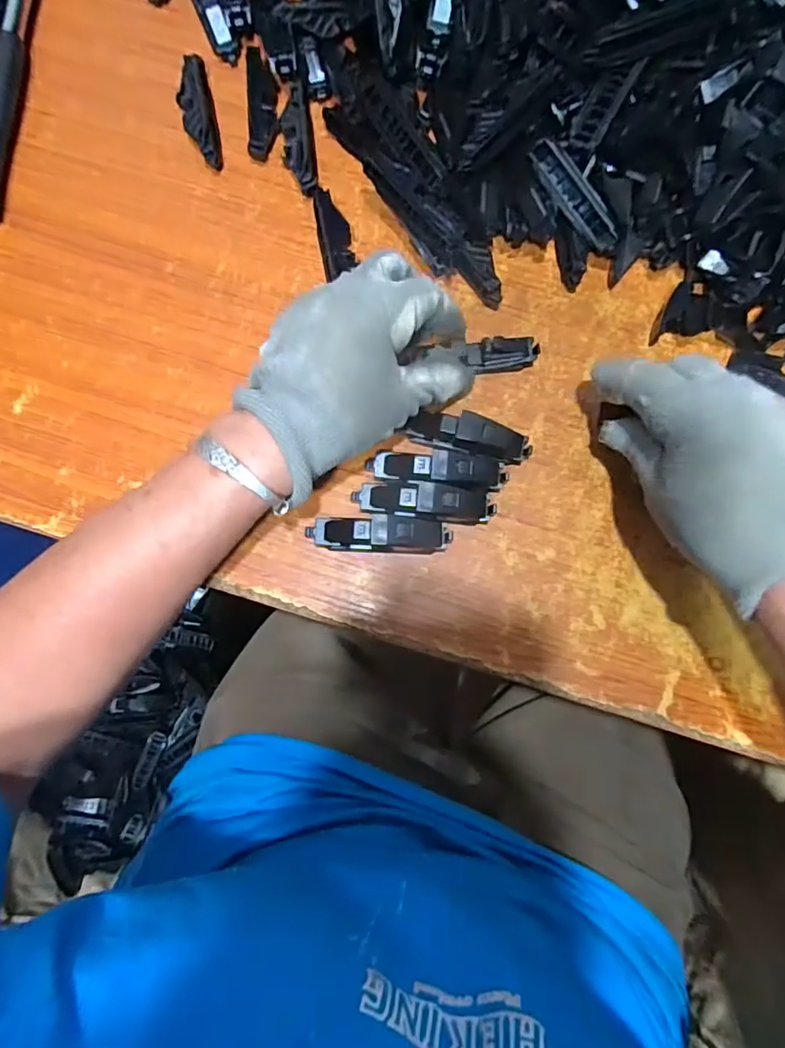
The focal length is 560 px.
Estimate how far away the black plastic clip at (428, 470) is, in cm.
32.7
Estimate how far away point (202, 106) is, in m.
0.359
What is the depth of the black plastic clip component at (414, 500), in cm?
32.4
